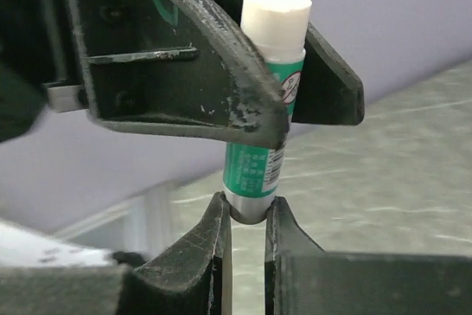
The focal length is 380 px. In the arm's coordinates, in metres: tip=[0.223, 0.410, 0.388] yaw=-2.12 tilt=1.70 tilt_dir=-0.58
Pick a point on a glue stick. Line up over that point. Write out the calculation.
Glue stick: pixel (276, 7)
Going straight down, the gripper lands at: (256, 203)
Offset right in the image: about 0.029 m
Offset up in the image: about -0.006 m, after correcting for the viewing angle (in raw pixels, the point is above the landing spot)
Image right, in the arm's axes = (cos(yaw), sin(yaw)) = (cos(-2.12), sin(-2.12)) = (-0.522, -0.853)
Image up, in the arm's axes = (-sin(yaw), cos(yaw)) = (0.853, -0.522)
Move = offset right * image right + offset up * image up = 0.029 * (-0.522, -0.853) + (-0.006) * (0.853, -0.522) = (-0.020, -0.022) m
Goal = tip + move = (0.223, 0.410) + (-0.020, -0.022) = (0.203, 0.388) m
Distance to move = sqrt((-0.020)^2 + (-0.022)^2) = 0.030 m
Lined up to begin with (within 0.02 m)? 0.030 >= 0.02, so no
